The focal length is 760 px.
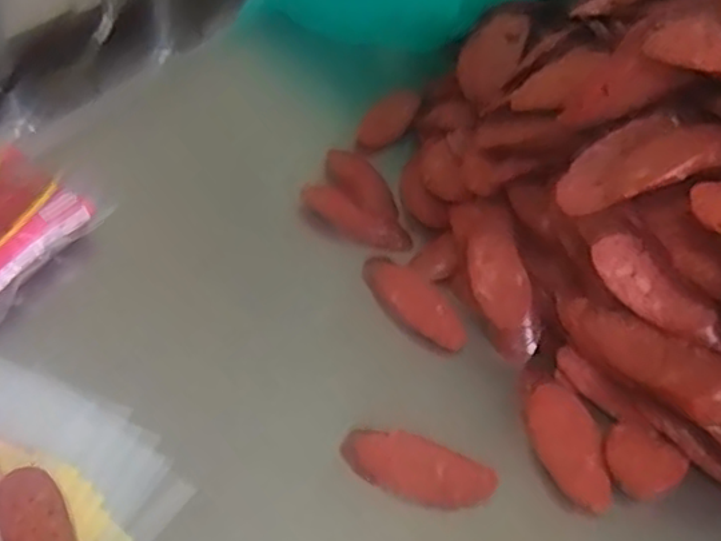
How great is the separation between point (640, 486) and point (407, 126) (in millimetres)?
378

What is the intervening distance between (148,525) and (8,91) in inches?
52.51

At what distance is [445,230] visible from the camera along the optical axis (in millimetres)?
639

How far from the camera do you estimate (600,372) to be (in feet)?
1.744

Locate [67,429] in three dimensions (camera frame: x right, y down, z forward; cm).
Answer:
(-19.0, 10.3, 46.6)

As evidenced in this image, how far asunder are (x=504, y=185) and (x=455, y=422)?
0.182m

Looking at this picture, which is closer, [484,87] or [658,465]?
[658,465]

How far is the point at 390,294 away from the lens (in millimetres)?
585

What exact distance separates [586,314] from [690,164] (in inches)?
4.67

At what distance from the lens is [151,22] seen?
2.416m

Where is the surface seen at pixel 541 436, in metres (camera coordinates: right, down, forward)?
(0.114, 0.107, 0.507)

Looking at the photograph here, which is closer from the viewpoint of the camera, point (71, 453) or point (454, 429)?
point (71, 453)

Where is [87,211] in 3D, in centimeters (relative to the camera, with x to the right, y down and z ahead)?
(-21.6, -4.7, 57.6)

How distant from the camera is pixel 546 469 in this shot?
0.498 meters

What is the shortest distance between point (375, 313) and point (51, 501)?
265 millimetres

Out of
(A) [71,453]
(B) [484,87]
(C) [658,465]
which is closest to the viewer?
(A) [71,453]

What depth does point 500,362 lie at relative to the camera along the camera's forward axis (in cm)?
55.9

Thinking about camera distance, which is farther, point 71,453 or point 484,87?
point 484,87

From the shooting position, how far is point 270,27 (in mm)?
834

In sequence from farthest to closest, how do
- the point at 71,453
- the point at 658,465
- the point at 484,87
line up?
the point at 484,87
the point at 658,465
the point at 71,453

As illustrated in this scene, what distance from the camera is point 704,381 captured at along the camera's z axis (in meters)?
0.477

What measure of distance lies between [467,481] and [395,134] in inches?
14.02

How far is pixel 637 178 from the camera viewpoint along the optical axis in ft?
1.554
